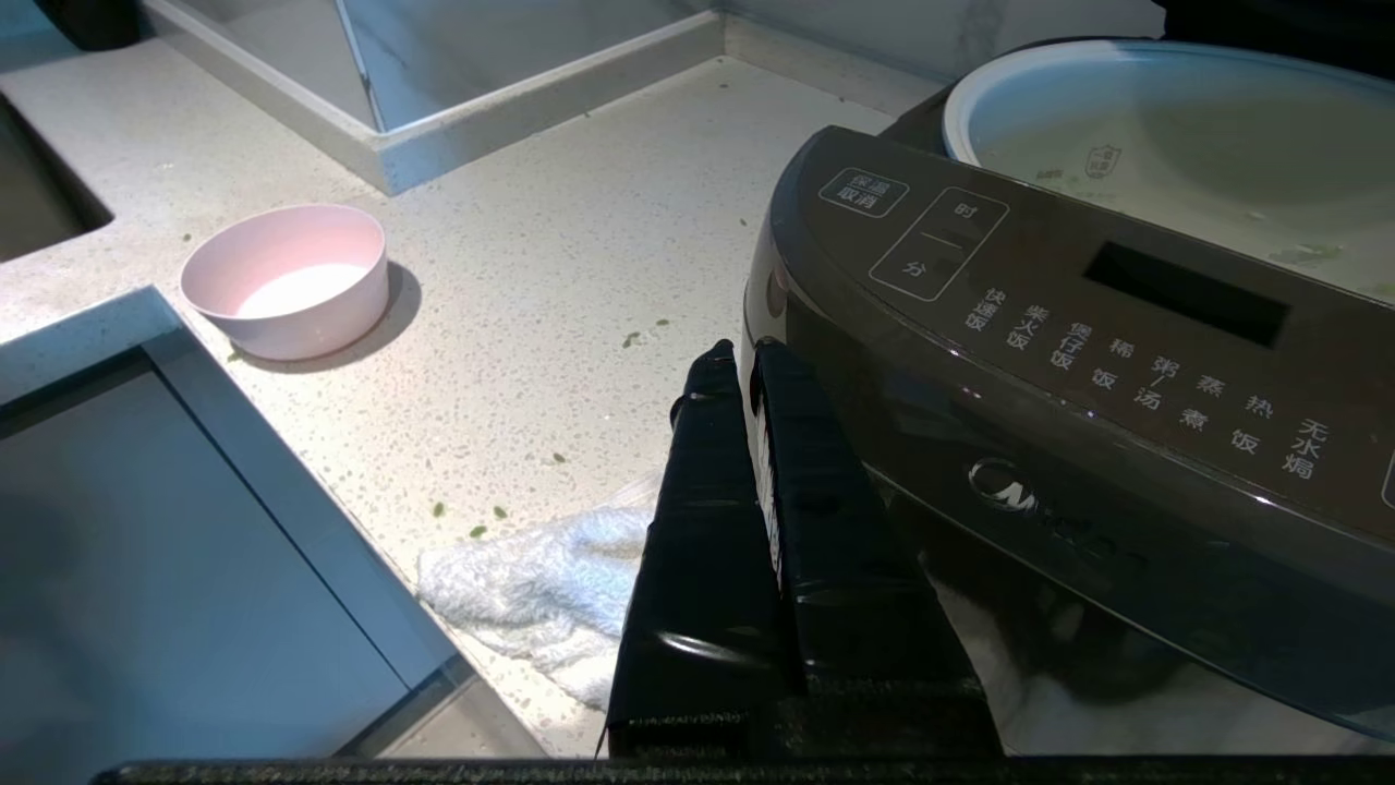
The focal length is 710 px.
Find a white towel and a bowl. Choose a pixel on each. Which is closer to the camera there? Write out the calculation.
White towel: pixel (530, 590), depth ≈ 30.0 cm
Bowl: pixel (283, 279), depth ≈ 47.8 cm
Compare the depths: 30.0 < 47.8
Closer to the camera: white towel
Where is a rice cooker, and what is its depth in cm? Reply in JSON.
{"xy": [1072, 287], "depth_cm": 16.7}
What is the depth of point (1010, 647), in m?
0.189
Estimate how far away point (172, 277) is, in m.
0.489
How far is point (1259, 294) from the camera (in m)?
0.160
